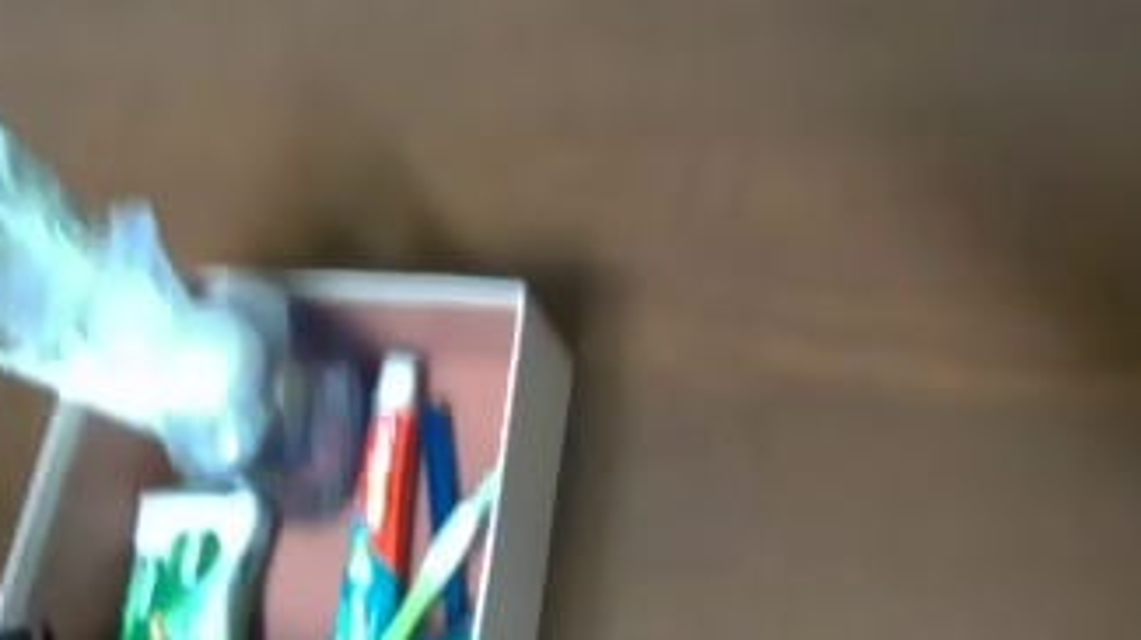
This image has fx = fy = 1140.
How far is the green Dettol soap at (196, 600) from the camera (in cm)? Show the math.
Real span ≈ 4.9 cm
Opposite edges: (129, 594), (244, 605)
Apparent span = √((244 - 129)² + (605 - 594)²) = 116 px
Distance from the camera = focal length × real span / apparent span = 1140 × 4.9 / 116 = 48.2 cm
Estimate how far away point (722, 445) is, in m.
0.504
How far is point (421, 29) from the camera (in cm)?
62.8
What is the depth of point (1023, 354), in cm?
49.5
